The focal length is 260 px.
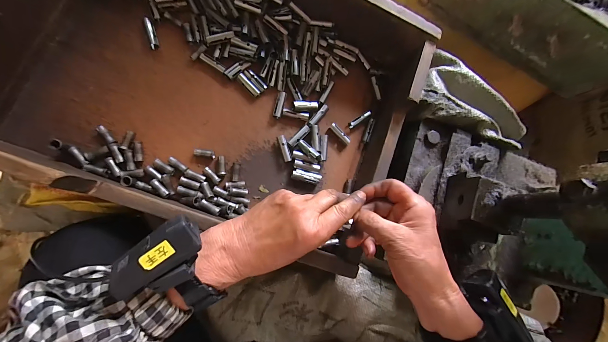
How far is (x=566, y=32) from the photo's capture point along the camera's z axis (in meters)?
0.381

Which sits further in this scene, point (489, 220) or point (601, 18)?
point (601, 18)

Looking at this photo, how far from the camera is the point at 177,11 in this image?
0.342 m

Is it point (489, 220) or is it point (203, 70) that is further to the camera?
point (203, 70)

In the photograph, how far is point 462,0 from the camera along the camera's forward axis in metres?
0.420

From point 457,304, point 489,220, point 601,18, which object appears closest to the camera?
point 457,304

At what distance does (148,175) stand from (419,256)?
31.5 centimetres

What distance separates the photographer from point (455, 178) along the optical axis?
33.0 centimetres

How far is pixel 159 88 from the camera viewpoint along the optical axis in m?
0.336

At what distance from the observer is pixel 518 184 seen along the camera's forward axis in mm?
373

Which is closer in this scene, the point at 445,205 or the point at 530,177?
the point at 445,205

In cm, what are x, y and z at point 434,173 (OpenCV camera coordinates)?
(17.8, 0.4, 35.3)

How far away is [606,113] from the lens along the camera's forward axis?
0.421 m

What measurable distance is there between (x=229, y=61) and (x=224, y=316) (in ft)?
1.084

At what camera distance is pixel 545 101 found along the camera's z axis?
1.729 feet

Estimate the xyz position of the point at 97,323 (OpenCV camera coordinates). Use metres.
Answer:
(-0.159, 0.118, 0.199)

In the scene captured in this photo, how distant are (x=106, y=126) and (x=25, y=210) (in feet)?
0.506

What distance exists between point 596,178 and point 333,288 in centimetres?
27.9

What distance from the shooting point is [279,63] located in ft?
1.160

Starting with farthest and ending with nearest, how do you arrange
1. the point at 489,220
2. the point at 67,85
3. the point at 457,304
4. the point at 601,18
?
the point at 601,18 → the point at 67,85 → the point at 489,220 → the point at 457,304

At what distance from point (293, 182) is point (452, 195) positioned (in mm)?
204

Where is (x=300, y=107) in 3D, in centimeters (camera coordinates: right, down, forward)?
(-0.4, -8.8, 35.6)

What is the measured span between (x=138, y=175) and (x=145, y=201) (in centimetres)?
5.9
